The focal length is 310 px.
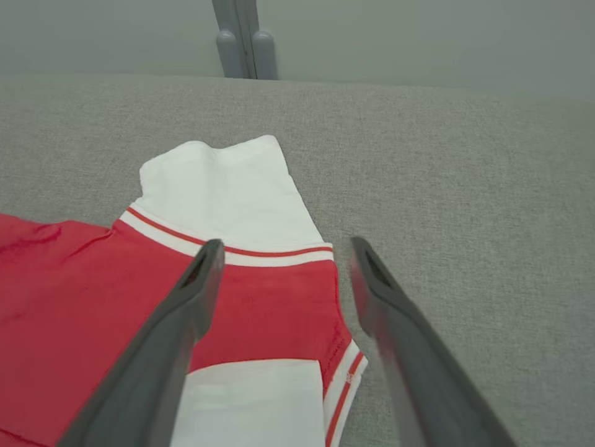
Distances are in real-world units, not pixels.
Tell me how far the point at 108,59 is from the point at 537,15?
761 mm

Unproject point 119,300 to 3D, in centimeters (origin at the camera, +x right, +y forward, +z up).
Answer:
(-12.3, 20.1, -5.3)

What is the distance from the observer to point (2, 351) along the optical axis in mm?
185

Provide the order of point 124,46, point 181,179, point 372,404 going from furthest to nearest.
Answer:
point 124,46, point 181,179, point 372,404

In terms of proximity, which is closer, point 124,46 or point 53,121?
point 53,121

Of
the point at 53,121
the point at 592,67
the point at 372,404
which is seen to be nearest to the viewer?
the point at 372,404

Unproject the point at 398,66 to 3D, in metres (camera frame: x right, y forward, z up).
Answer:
(0.180, 0.553, 0.279)

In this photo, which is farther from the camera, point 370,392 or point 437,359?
point 370,392

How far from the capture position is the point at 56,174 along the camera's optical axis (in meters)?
0.25

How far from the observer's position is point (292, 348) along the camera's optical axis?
7.37 inches

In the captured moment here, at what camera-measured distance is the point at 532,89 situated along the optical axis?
1.830ft

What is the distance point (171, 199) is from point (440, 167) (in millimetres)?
222

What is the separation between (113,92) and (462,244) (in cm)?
35.5

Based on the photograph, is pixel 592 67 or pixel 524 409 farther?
pixel 592 67

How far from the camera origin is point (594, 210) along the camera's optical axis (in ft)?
0.84

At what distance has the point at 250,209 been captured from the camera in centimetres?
23.3

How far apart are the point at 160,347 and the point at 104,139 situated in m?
0.27

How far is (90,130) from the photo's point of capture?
27.4cm

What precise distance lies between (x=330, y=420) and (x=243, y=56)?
60.1 centimetres

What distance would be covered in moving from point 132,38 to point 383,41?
1.531 ft

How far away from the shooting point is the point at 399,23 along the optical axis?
489 mm

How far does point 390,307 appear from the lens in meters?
0.08

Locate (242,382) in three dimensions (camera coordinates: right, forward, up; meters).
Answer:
(-0.033, 0.179, -0.094)
